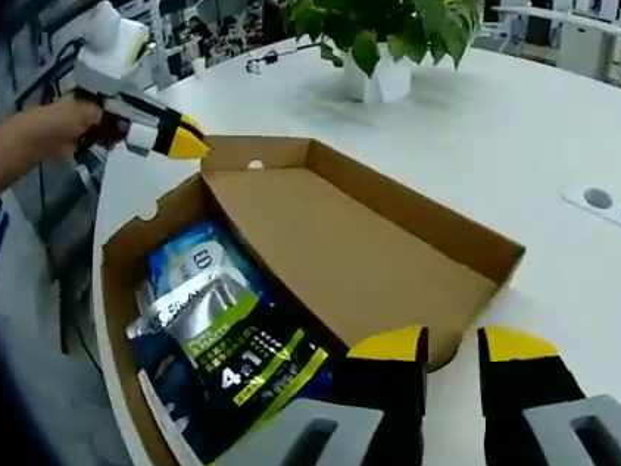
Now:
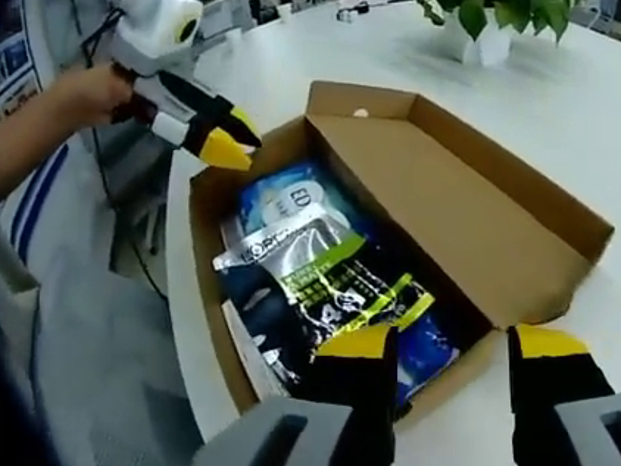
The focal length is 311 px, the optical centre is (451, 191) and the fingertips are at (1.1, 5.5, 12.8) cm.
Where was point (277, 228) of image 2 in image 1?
[180, 293]
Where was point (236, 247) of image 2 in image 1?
[145, 315]
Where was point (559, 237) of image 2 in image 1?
[466, 266]
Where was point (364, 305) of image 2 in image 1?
[260, 366]
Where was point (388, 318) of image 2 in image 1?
[283, 377]
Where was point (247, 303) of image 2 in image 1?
[157, 371]
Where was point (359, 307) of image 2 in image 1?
[256, 369]
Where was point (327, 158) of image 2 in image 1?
[223, 216]
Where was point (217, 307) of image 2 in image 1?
[133, 377]
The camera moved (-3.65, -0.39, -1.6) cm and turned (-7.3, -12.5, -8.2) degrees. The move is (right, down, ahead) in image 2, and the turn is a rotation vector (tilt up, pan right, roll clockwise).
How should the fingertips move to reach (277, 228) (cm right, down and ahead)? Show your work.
Match in image 1: (180, 293)
Lens distortion: too large to triangulate
Estimated depth ≈ 24.8 cm
Right of the camera ≈ -15.7 cm
Down from the camera ≈ 3.3 cm
Offset = (right, down, depth) − fingertips = (-15.7, 3.3, 24.8) − (1.1, 5.5, 12.8) = (-16.8, -2.2, 12.0) cm
If I closed now, would that point be between the fingertips? no
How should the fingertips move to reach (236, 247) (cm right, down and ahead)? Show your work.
Match in image 1: (145, 315)
Lens distortion: too large to triangulate
Estimated depth ≈ 21.8 cm
Right of the camera ≈ -18.6 cm
Down from the camera ≈ 4.8 cm
Offset = (right, down, depth) − fingertips = (-18.6, 4.8, 21.8) − (1.1, 5.5, 12.8) = (-19.7, -0.7, 9.0) cm
If I closed now, would that point be between the fingertips? no
